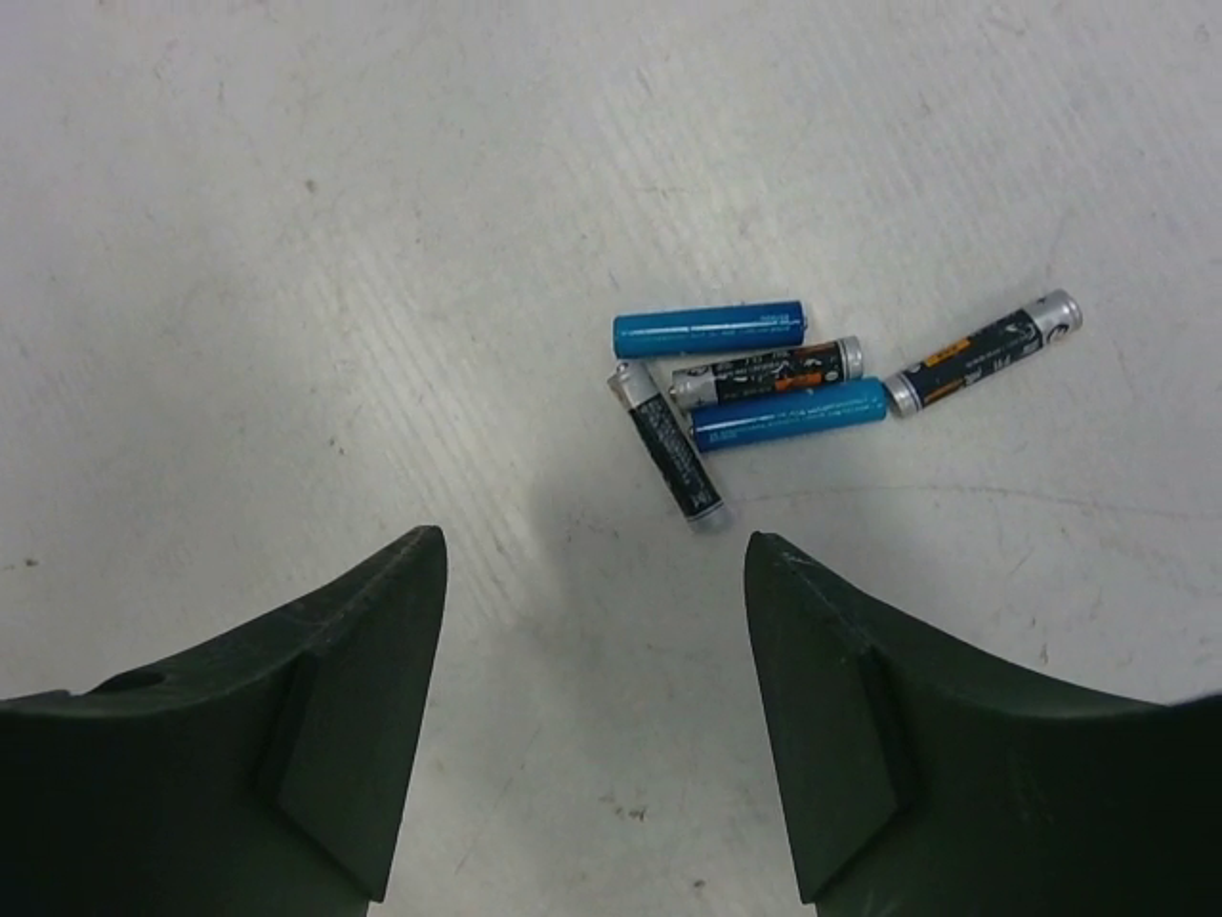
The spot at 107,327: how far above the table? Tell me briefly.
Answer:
It's 0.0 centimetres up.
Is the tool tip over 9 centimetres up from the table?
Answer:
nope
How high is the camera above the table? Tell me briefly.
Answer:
It's 18.1 centimetres up.
